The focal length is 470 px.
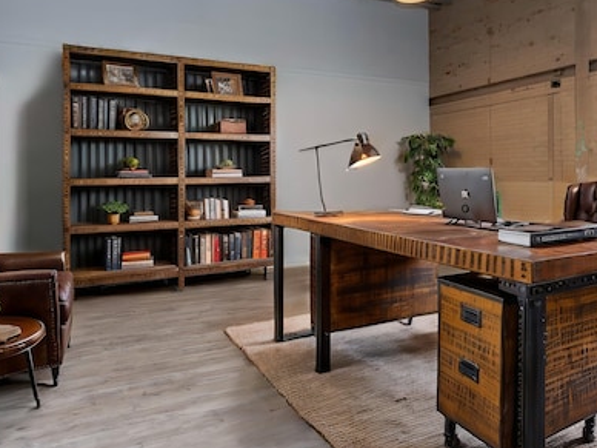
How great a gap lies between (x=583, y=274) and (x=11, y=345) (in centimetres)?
227

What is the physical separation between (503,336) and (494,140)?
461 centimetres

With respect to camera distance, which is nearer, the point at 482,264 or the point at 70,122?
the point at 482,264

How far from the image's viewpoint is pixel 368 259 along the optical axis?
2930 mm

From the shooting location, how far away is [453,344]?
5.89 ft

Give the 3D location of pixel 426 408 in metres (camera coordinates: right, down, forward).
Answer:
(0.61, 0.85, 2.26)

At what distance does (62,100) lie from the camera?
4.61 metres

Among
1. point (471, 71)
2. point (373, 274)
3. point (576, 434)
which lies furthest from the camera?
point (471, 71)

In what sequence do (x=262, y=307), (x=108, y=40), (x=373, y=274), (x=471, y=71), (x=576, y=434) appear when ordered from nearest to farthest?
(x=576, y=434)
(x=373, y=274)
(x=262, y=307)
(x=108, y=40)
(x=471, y=71)

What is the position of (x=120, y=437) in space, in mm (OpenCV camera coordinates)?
(-746, 897, 2148)

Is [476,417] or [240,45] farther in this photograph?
[240,45]

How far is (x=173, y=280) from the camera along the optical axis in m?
5.04

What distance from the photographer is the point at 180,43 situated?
5099mm

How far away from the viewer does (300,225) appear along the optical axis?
2880mm

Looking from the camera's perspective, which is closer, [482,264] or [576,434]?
[482,264]

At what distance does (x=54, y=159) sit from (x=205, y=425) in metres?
3.58

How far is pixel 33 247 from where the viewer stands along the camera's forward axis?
15.8 feet

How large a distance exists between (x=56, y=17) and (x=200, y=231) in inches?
99.9

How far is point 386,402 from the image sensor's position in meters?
2.35

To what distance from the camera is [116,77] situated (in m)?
4.53

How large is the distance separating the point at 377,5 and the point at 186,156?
129 inches

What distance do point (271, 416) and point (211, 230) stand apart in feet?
10.2

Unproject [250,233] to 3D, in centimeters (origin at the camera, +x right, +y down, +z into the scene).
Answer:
(-50, 8, 511)
